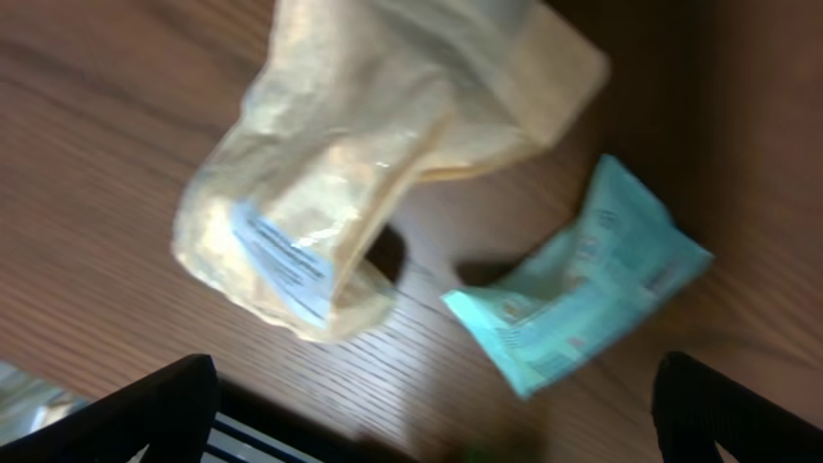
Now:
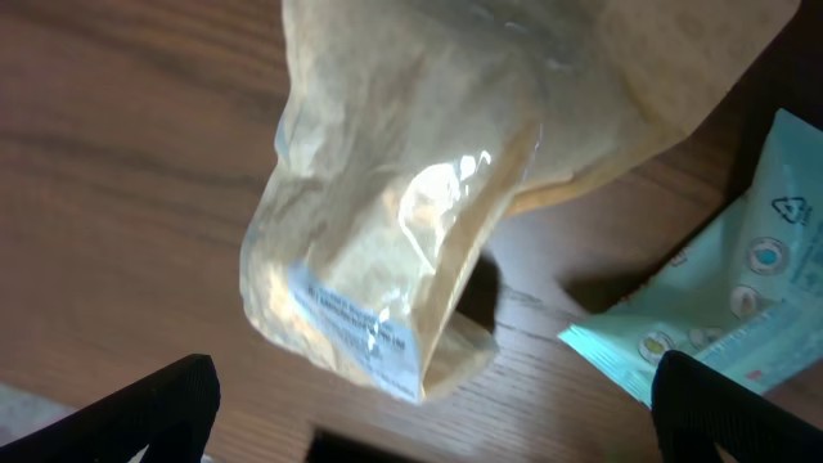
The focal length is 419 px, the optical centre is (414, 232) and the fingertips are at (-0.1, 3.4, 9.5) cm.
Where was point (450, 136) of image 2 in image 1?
[391, 115]
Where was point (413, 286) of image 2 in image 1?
[338, 226]
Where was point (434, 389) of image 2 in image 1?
[341, 312]
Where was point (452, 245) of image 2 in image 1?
[375, 196]
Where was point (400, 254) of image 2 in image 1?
[335, 198]
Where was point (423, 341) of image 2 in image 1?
[338, 271]
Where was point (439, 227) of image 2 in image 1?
[369, 181]
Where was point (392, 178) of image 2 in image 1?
[343, 138]
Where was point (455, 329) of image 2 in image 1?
[365, 272]
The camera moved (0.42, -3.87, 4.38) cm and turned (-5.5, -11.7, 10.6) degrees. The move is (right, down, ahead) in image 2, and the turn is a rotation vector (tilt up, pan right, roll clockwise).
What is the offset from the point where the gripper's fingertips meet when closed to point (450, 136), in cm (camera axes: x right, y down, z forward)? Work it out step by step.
Same point in image 1: (391, 115)
Lens distortion: small
Corrected for the turn = (391, 115) rotated by (5.5, 11.7, -10.6) degrees = (451, 68)
Parallax in y = 68 - 136 = -68 px
Pixels from centre = 68 - 232 = -164 px
Depth = (focal length · move down - pixels from centre · move ahead) / parallax = (419 · (-3.87) - (-164) · 4.38) / (-68) = (-1621.53 - (-718.32)) / (-68) = -903.21 / (-68) = 13.3 cm
Right of the camera = (x - centre x) · depth / focal length = (450 - 414) · 13.3 / 419 = 1.1 cm
Down from the camera = (y - centre y) · depth / focal length = (136 - 232) · 13.3 / 419 = -3.0 cm
From the fingertips = (right, down, depth) - fingertips = (1.1, -3.0, 13.3) - (-0.1, 3.4, 9.5) = (1.2, -6.4, 3.8) cm
Between the fingers? no
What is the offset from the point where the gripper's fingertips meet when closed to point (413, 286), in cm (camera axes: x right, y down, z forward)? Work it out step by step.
Same point in image 1: (338, 226)
Lens distortion: small
Corrected for the turn = (338, 226) rotated by (5.5, 11.7, -10.6) degrees = (420, 192)
Parallax in y = 192 - 286 = -94 px
Pixels from centre = 192 - 232 = -40 px
Depth = (focal length · move down - pixels from centre · move ahead) / parallax = (419 · (-3.87) - (-40) · 4.38) / (-94) = (-1621.53 - (-175.2)) / (-94) = -1446.33 / (-94) = 15.4 cm
Right of the camera = (x - centre x) · depth / focal length = (413 - 414) · 15.4 / 419 = 0.0 cm
Down from the camera = (y - centre y) · depth / focal length = (286 - 232) · 15.4 / 419 = 2.0 cm
From the fingertips = (right, down, depth) - fingertips = (0.0, 2.0, 15.4) - (-0.1, 3.4, 9.5) = (0.1, -1.4, 5.9) cm
Between the fingers? no
